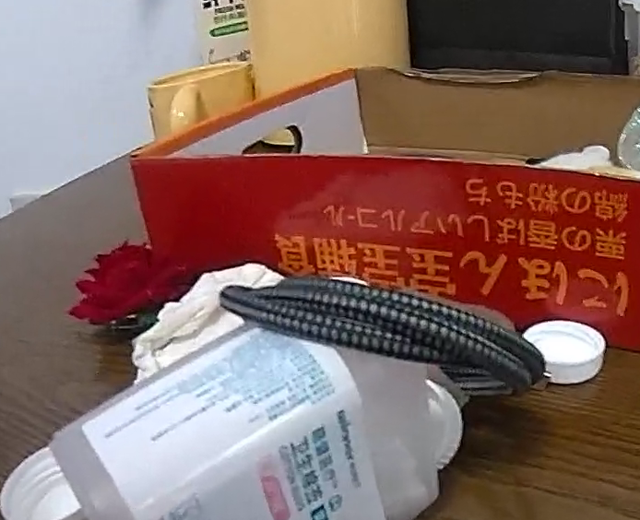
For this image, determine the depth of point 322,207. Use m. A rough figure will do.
0.29 m.
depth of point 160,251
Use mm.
358 mm.
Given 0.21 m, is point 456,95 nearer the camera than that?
No.
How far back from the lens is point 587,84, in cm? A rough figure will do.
42 cm.
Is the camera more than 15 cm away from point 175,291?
Yes.
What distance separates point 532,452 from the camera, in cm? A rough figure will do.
20 cm.
